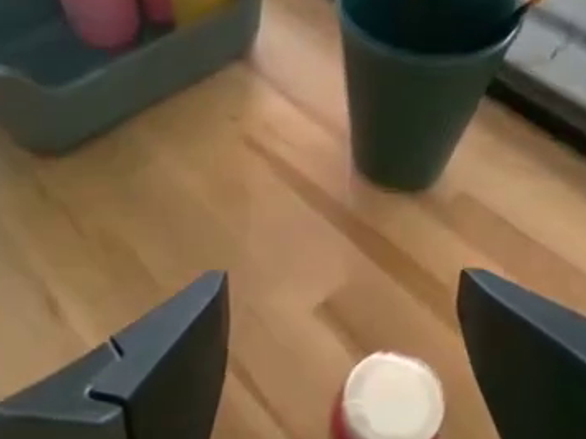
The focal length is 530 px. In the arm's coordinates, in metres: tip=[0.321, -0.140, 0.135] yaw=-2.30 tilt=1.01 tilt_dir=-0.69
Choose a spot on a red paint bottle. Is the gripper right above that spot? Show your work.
Red paint bottle: at (389, 415)
Going straight down, the gripper lands at: (353, 369)
Gap right in the image ≈ 0.009 m
Gap up in the image ≈ -0.013 m
Image right, in the arm's axes = (cos(yaw), sin(yaw)) = (cos(-2.30), sin(-2.30)) = (-0.666, -0.746)
Image up, in the arm's axes = (-sin(yaw), cos(yaw)) = (0.746, -0.666)
Move = gap right × image right + gap up × image up = 0.009 × (-0.666, -0.746) + (-0.013) × (0.746, -0.666) = (-0.016, 0.002) m
New position = tip + move = (0.321, -0.140) + (-0.016, 0.002) = (0.305, -0.138) m
Length of the move = √((-0.016)² + 0.002²) = 0.016 m
Lined up (within 0.02 m)? 0.016 < 0.02, so yes
